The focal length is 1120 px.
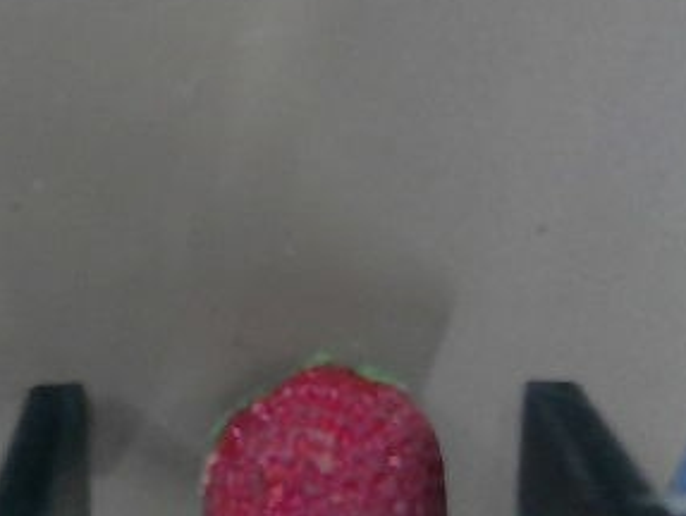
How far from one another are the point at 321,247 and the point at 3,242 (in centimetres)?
4.1

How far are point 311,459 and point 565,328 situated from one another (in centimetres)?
4.5

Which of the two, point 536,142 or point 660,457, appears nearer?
point 536,142

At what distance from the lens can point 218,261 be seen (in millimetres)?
144

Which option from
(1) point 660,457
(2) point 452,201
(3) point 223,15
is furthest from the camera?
(1) point 660,457

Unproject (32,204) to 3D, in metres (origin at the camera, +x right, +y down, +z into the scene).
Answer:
(-0.038, -0.006, 0.134)

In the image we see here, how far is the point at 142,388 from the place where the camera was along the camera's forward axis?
0.152 m

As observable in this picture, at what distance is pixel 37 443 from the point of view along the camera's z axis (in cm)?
13.3

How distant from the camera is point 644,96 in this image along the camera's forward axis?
5.79 inches

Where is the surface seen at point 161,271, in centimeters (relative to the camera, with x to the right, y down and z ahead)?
(-2.3, 0.2, 14.3)

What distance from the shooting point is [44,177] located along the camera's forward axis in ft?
0.434

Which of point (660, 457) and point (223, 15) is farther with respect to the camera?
point (660, 457)

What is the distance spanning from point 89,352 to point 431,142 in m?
0.052

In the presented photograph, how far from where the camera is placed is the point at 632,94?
14.6cm

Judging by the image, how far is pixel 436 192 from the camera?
0.482ft

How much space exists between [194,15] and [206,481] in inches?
2.39

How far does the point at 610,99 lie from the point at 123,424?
0.078 meters

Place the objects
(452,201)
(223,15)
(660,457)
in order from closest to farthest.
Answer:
1. (223,15)
2. (452,201)
3. (660,457)

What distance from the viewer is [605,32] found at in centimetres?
14.1

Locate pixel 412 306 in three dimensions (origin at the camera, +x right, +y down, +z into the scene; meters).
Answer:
(0.009, 0.007, 0.155)

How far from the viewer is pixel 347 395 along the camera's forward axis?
14.7 centimetres
